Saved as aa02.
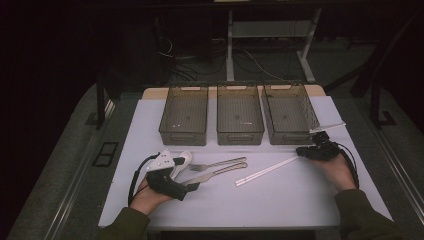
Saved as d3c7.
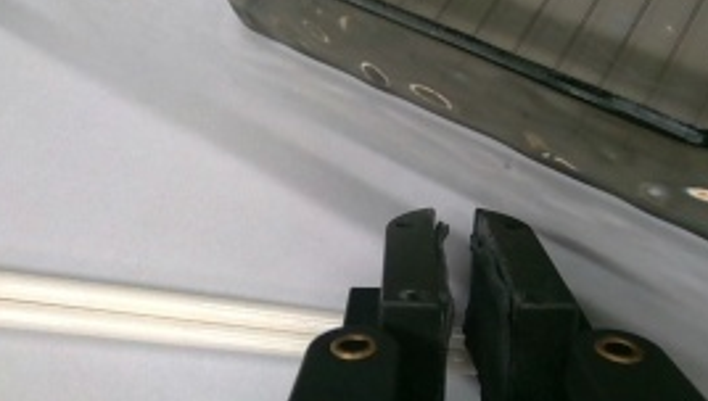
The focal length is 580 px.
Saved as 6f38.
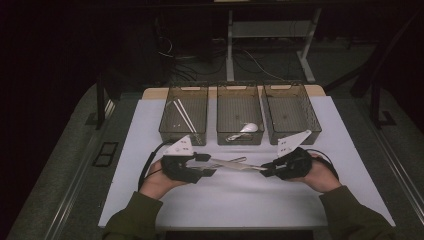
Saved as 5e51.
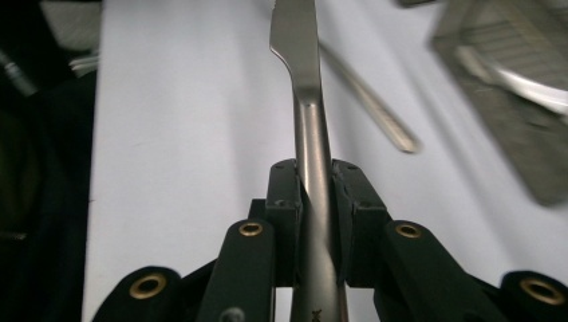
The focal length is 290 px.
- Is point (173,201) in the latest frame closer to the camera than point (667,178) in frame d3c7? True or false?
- False
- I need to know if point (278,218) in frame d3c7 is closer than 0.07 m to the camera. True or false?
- False
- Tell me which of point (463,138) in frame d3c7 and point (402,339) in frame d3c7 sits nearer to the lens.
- Point (402,339) in frame d3c7
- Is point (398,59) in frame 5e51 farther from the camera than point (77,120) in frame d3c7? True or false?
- True
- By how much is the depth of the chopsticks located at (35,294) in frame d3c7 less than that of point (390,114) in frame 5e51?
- 0.070 m
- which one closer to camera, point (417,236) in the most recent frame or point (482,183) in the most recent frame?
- Point (417,236) in the most recent frame
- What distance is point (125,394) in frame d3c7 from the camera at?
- Approximately 0.102 m
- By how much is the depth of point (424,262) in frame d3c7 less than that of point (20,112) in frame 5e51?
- 0.179 m
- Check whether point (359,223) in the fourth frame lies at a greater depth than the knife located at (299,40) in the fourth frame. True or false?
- False
